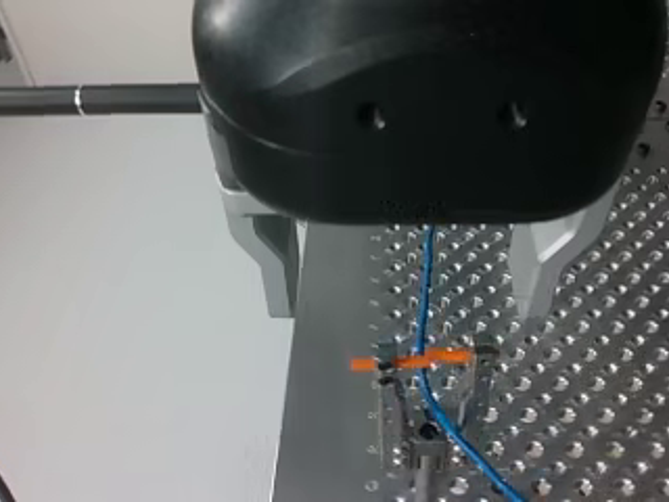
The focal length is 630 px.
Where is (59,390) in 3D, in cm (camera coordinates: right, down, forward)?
(-51.4, 26.1, 120.9)

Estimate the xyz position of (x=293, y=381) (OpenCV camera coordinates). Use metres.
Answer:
(-0.023, 0.075, 0.361)

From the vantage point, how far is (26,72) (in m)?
1.889

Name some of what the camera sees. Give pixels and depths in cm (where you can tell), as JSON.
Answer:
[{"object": "clip", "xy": [448, 356], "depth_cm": 17.1}, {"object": "cable", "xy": [425, 285]}]

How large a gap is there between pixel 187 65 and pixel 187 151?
0.925ft

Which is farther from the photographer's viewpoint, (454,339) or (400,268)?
(400,268)

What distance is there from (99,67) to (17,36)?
21.9 centimetres

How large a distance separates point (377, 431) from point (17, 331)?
3.948 ft

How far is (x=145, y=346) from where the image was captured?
4.185 ft

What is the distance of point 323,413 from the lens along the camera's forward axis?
0.345m

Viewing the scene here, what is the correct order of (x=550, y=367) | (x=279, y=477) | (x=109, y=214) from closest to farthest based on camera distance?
(x=279, y=477) → (x=550, y=367) → (x=109, y=214)

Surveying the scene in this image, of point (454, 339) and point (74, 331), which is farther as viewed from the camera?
point (74, 331)

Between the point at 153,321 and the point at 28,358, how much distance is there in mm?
244

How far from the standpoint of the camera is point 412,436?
0.645ft

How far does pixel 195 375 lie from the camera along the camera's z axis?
1.211 metres

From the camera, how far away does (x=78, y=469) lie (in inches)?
42.88

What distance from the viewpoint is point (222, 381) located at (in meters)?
1.195

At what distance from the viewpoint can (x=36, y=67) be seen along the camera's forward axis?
1877mm
